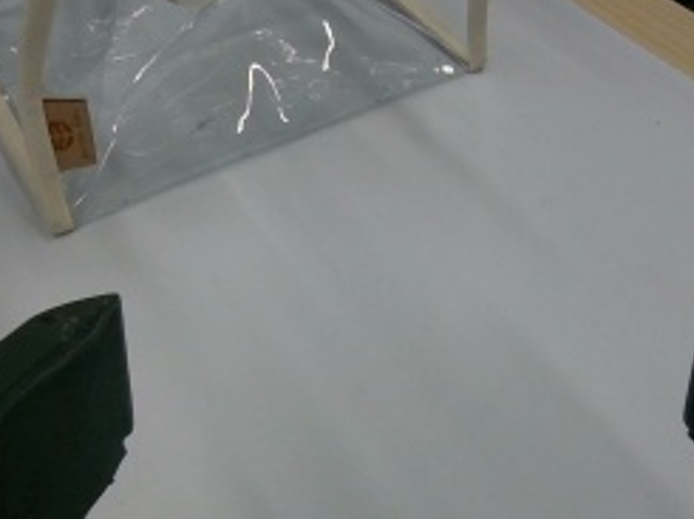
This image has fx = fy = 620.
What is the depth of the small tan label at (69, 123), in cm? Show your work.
Actual size ≈ 2.9 cm
Endpoints: (64, 99), (78, 166)
Size in the image = √((78 − 64)² + (166 − 99)²) = 68 px
Depth = focal length × actual size ÷ size in the image = 620 × 2.9 ÷ 68 = 26.4 cm
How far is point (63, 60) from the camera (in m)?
0.354
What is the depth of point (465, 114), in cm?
33.3
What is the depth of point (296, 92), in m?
0.343
